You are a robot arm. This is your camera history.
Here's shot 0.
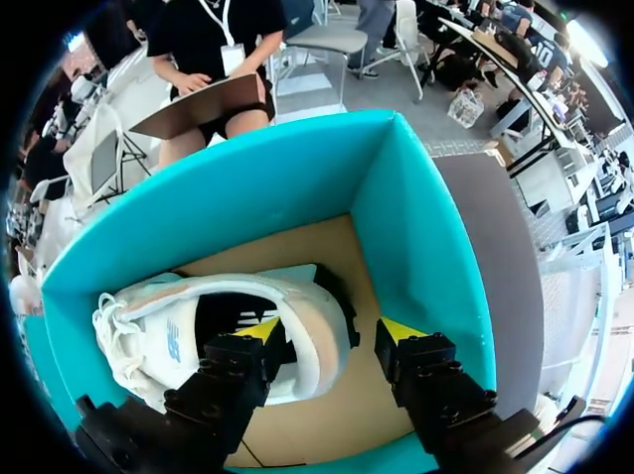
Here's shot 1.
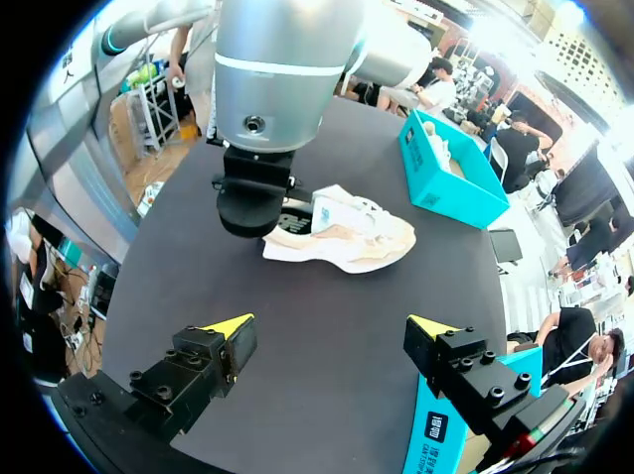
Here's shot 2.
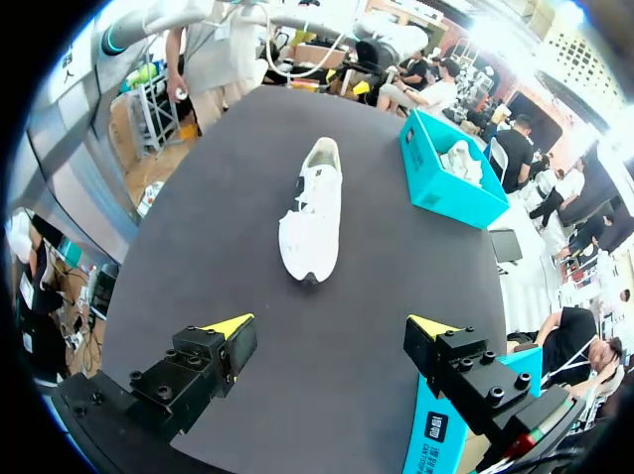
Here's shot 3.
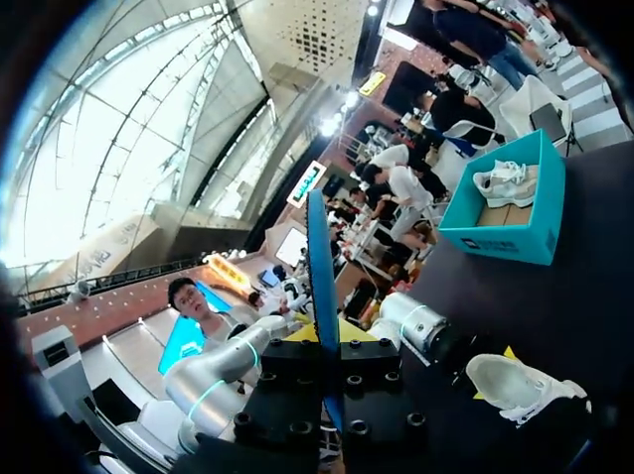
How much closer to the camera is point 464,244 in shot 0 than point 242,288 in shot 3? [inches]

184.9 inches

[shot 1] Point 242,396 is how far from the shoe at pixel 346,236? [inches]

12.4 inches

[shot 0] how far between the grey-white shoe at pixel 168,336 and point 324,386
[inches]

3.7 inches

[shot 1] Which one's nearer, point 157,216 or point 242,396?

point 242,396

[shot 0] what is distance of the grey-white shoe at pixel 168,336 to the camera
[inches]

3.6 inches

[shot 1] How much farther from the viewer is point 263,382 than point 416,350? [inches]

7.1 inches

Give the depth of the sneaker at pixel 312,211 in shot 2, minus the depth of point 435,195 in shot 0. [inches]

10.8 inches

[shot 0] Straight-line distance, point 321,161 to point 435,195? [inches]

2.4 inches

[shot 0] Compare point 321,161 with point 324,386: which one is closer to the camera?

point 324,386

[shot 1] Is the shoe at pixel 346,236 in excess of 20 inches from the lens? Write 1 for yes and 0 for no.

0

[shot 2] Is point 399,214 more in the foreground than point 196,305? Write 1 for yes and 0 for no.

0

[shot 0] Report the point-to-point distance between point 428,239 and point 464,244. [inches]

0.9 inches

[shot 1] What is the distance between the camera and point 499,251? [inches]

42.3 inches

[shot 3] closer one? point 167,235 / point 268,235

point 167,235

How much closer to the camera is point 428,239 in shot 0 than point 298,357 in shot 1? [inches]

8.2 inches

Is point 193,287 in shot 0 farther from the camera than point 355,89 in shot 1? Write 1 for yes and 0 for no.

0

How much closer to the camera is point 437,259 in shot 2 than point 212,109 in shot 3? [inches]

143.3 inches

